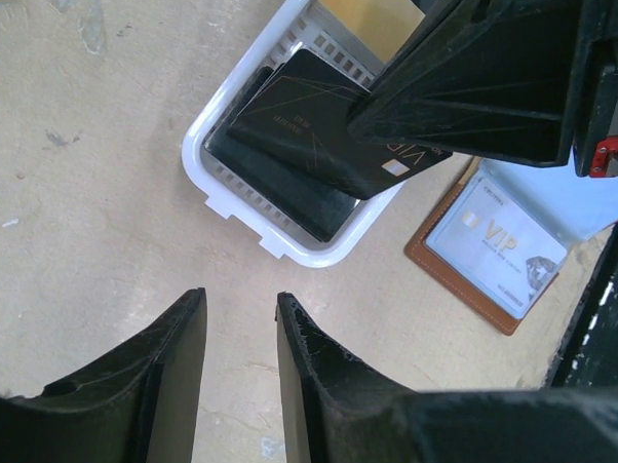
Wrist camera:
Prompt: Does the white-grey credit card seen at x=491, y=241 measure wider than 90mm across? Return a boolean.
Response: false

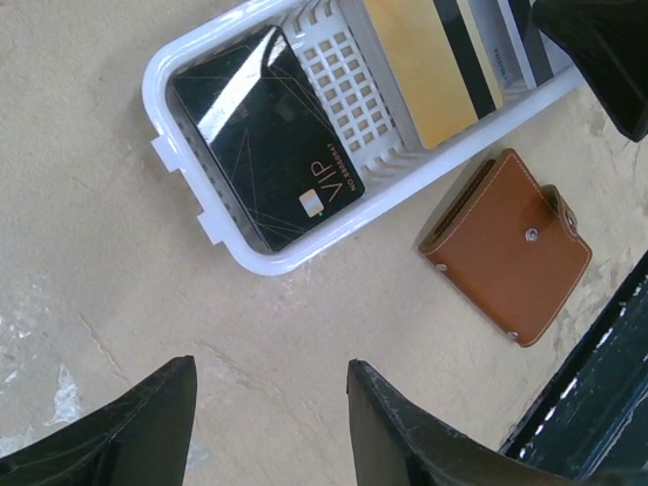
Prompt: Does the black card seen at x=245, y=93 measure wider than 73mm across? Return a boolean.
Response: false

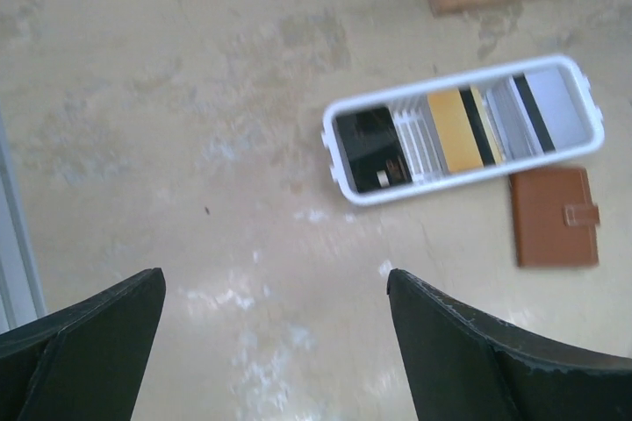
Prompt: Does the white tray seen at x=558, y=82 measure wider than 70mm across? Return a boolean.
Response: true

